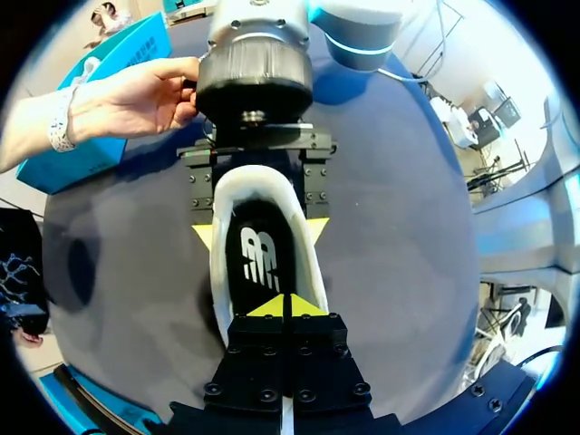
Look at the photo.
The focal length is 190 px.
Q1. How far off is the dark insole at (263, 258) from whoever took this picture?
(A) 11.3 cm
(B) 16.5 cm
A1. B

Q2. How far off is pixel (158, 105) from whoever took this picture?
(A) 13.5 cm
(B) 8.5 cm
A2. A

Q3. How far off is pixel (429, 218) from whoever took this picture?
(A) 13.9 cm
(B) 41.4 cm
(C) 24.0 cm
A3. C

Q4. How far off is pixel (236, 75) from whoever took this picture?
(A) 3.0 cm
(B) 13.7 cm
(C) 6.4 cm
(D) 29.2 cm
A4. C

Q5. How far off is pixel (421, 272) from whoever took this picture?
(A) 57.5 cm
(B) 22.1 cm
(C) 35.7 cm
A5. B

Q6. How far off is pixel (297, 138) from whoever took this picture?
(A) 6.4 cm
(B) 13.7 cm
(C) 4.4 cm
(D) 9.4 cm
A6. B

